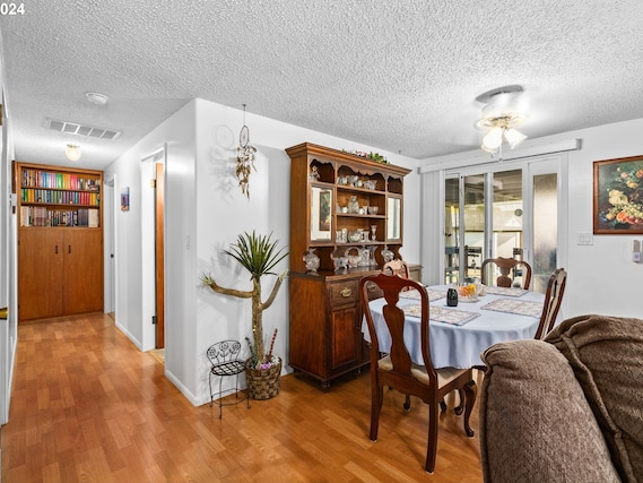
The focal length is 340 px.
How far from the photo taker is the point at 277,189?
10.5 feet

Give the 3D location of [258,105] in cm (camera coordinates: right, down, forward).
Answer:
(-52, -113, 285)

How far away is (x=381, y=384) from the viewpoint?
2147 mm

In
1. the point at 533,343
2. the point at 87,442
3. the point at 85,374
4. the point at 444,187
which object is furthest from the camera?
the point at 444,187

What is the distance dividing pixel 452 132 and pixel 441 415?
270cm

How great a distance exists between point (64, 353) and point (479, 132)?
5.03 m

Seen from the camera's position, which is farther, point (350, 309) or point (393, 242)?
point (393, 242)

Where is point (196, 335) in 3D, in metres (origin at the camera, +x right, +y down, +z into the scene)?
(-0.98, 0.73, 2.70)

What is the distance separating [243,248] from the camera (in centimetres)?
282

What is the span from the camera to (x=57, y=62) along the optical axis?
218cm

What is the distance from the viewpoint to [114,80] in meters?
2.42

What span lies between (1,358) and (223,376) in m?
1.34

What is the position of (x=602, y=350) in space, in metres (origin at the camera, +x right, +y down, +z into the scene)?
(0.64, 0.25, 0.75)

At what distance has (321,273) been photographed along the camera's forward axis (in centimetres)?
308

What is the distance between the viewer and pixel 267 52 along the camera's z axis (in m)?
2.03

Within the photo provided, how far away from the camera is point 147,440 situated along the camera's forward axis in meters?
2.21

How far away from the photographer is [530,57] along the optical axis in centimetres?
200

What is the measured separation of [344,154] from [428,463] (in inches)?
98.9

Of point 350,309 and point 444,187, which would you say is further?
point 444,187

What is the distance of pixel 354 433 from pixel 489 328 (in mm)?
1124

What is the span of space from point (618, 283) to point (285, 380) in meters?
3.26

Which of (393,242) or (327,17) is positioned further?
(393,242)

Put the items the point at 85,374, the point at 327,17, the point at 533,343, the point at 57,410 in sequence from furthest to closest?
the point at 85,374, the point at 57,410, the point at 327,17, the point at 533,343
